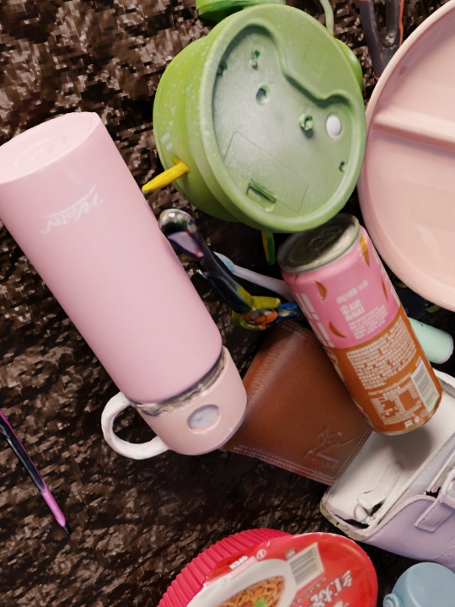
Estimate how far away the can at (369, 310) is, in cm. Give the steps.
Edges: (312, 228), (413, 430)
Actual size ≈ 14.4 cm
Size in pixels = √((413 − 312)² + (430 − 228)²) = 226 px
Focal length ≈ 770 px
Distance from the camera = focal length × actual size ÷ size in pixels = 770 × 14.4 ÷ 226 = 49.1 cm
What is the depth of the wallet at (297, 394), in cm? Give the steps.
Edges: (311, 332), (267, 463)
Actual size ≈ 9.8 cm
Size in pixels = √((311 − 267)² + (463 − 332)²) = 138 px
Distance from the camera = focal length × actual size ÷ size in pixels = 770 × 9.8 ÷ 138 = 54.7 cm
